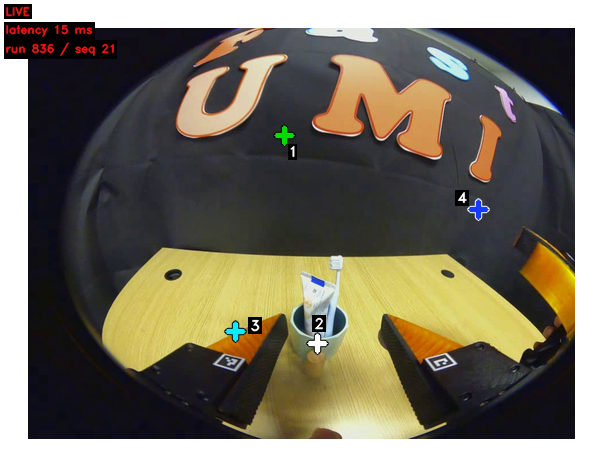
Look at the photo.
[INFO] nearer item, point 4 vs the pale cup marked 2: pale cup marked 2
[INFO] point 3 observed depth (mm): 292
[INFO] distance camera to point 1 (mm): 390
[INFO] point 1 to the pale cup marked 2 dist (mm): 479
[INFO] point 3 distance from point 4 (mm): 880
